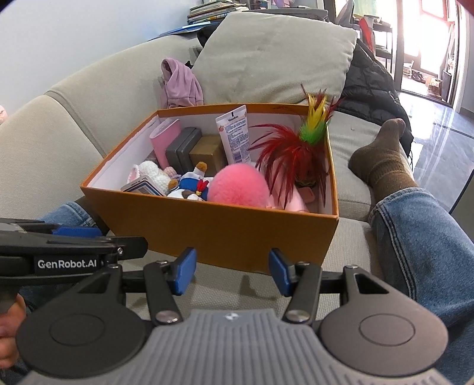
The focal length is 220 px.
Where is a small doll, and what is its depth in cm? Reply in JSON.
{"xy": [190, 185], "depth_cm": 30.9}
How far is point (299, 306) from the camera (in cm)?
6.1
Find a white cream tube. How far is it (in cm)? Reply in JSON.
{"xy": [235, 135], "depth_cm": 34.6}
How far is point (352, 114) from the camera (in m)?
0.502
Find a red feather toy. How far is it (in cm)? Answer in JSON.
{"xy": [296, 151], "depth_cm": 29.4}
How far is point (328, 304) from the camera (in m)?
0.211
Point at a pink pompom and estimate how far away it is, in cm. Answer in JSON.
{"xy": [238, 185], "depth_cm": 29.4}
